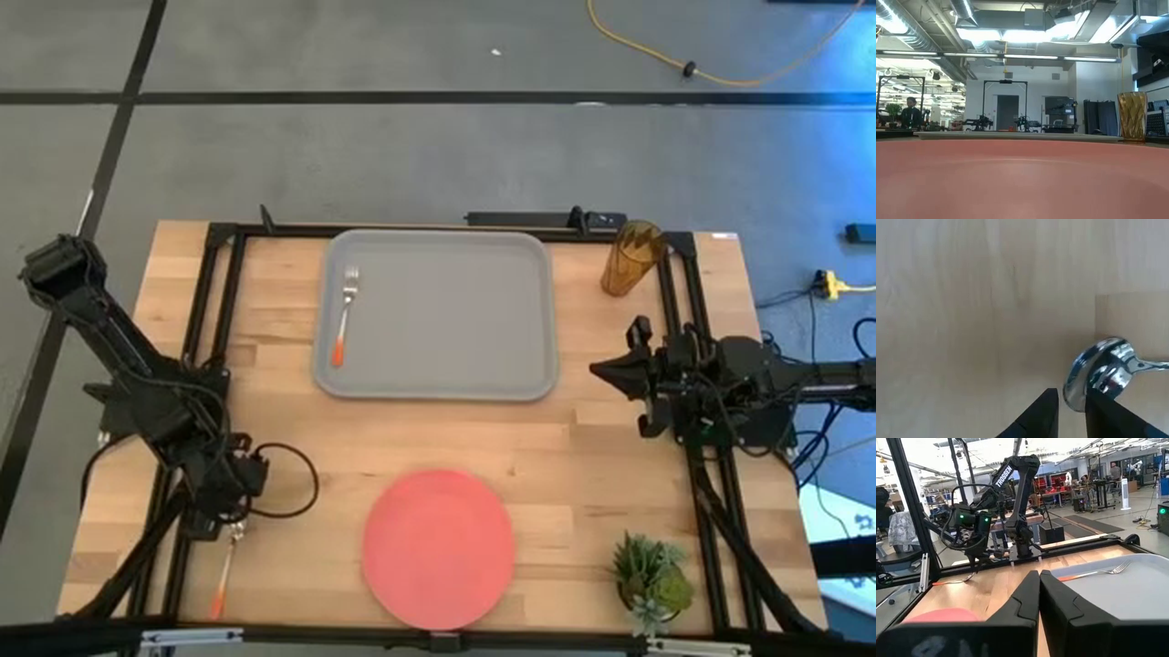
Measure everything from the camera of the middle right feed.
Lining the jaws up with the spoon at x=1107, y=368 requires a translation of 2.3 cm to the right and 0.1 cm up.
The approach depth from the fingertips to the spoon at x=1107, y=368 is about 3.1 cm.
